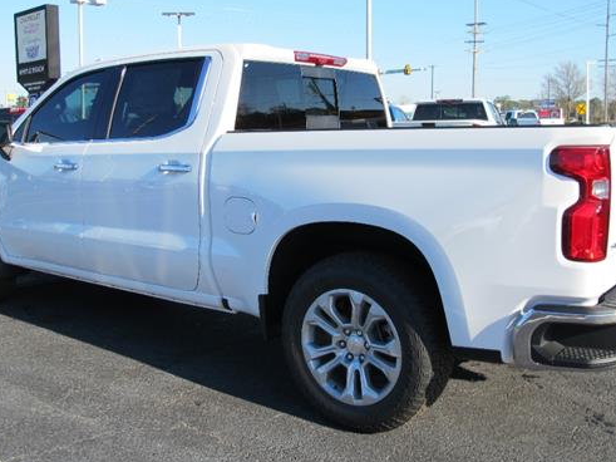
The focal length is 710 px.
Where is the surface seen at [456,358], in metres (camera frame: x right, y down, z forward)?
(0.71, 0.61, 3.42)

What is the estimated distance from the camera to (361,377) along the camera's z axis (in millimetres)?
3502

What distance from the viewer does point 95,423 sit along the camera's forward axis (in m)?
3.71

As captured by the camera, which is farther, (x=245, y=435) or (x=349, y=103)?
(x=349, y=103)

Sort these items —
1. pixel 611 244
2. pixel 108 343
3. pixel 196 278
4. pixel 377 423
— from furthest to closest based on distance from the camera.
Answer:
pixel 108 343 → pixel 196 278 → pixel 377 423 → pixel 611 244

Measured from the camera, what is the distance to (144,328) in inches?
211

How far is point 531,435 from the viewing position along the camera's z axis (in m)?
3.48

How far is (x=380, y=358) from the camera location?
3463mm

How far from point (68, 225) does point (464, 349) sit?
2.95 meters

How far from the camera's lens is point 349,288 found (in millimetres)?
3436

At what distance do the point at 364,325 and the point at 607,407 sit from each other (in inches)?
55.5

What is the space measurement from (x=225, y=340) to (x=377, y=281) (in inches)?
78.6

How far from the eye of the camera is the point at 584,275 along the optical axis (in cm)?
286

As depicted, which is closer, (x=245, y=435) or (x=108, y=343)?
(x=245, y=435)

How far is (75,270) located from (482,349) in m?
3.05

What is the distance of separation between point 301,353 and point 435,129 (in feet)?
4.37

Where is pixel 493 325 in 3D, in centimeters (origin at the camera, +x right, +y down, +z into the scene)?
(79, 40, 305)

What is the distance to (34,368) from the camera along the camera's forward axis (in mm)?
4545

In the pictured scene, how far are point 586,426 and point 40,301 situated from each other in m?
4.56

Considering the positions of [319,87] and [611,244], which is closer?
[611,244]

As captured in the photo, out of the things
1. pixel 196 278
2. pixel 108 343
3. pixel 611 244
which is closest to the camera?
pixel 611 244

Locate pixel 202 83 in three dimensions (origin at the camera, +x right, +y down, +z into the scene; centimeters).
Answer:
(-62, -87, 414)

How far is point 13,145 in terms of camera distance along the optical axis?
5.31 m
